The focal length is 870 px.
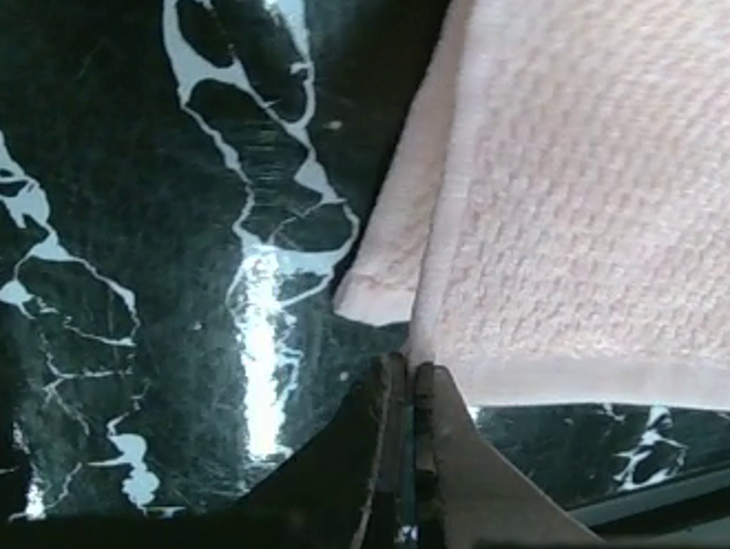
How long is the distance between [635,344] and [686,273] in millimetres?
21

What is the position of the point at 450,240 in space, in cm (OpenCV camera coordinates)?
(1.7, -0.7, 17.2)

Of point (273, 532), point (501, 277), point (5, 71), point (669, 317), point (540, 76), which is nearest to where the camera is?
point (273, 532)

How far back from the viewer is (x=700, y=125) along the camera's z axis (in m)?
0.177

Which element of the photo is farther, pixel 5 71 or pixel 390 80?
pixel 390 80

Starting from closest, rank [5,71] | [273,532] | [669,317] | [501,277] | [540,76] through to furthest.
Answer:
[273,532] → [5,71] → [540,76] → [501,277] → [669,317]

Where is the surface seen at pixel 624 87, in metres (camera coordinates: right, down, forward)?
(0.051, -0.037, 0.166)

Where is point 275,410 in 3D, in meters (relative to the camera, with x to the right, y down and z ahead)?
(-0.022, 0.033, 0.215)

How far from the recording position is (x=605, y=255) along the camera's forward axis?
0.186 m

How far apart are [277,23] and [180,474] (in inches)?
4.81

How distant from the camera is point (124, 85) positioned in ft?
0.482

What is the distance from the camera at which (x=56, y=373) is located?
0.608 ft

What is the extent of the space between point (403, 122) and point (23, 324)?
0.278 ft

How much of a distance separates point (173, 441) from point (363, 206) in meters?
0.077

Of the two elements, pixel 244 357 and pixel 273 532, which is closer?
pixel 273 532

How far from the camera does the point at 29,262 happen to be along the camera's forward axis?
165mm

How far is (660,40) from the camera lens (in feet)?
0.535

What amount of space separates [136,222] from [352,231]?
44 mm

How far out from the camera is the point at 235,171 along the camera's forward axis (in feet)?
0.541

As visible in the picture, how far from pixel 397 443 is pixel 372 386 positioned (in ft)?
0.073

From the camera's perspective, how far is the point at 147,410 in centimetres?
20.1

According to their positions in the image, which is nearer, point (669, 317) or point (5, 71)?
point (5, 71)

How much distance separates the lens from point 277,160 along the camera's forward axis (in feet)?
0.545
